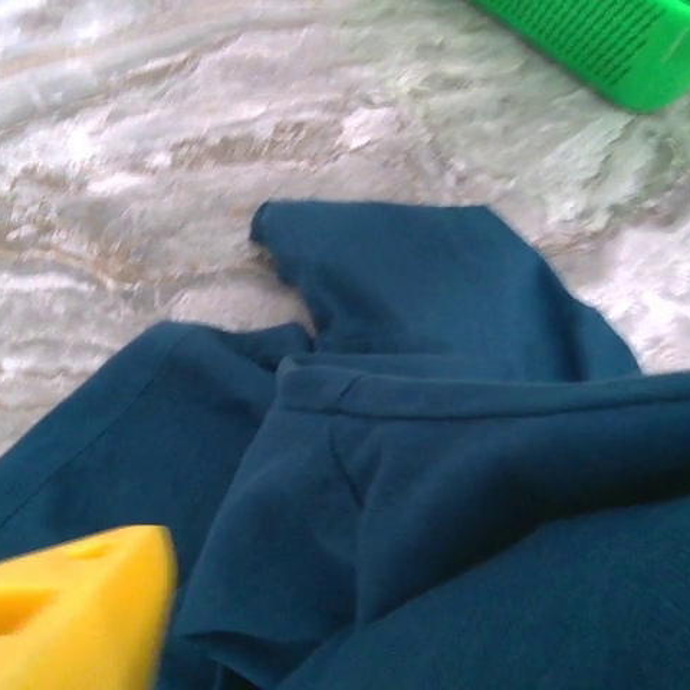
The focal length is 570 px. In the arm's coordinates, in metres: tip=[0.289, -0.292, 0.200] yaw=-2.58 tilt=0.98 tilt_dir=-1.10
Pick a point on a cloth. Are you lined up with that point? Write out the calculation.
Cloth: pixel (444, 492)
Going straight down, the gripper lands at: (294, 631)
Offset right in the image: about 0.017 m
Offset up in the image: about 0.012 m
Image right, in the arm's axes = (cos(yaw), sin(yaw)) = (cos(-2.58), sin(-2.58)) = (-0.846, -0.533)
Image up, in the arm's axes = (-sin(yaw), cos(yaw)) = (0.533, -0.846)
Move = offset right * image right + offset up * image up = 0.017 * (-0.846, -0.533) + 0.012 * (0.533, -0.846) = (-0.008, -0.019) m
Goal = tip + move = (0.289, -0.292) + (-0.008, -0.019) = (0.281, -0.311) m
Distance to move = sqrt((-0.008)^2 + (-0.019)^2) = 0.021 m
Lined up (within 0.02 m)? 0.021 >= 0.02, so no
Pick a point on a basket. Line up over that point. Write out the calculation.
Basket: pixel (643, 51)
Going straight down, the gripper lands at: (294, 631)
Offset right in the image: about 0.226 m
Offset up in the image: about 0.367 m
Image right, in the arm's axes = (cos(yaw), sin(yaw)) = (cos(-2.58), sin(-2.58)) = (-0.846, -0.533)
Image up, in the arm's axes = (-sin(yaw), cos(yaw)) = (0.533, -0.846)
Move = offset right * image right + offset up * image up = 0.226 * (-0.846, -0.533) + 0.367 * (0.533, -0.846) = (0.004, -0.431) m
Goal = tip + move = (0.289, -0.292) + (0.004, -0.431) = (0.293, -0.723) m
Distance to move = sqrt(0.004^2 + (-0.431)^2) = 0.431 m
Lined up before moving (within 0.02 m)? 0.431 >= 0.02, so no
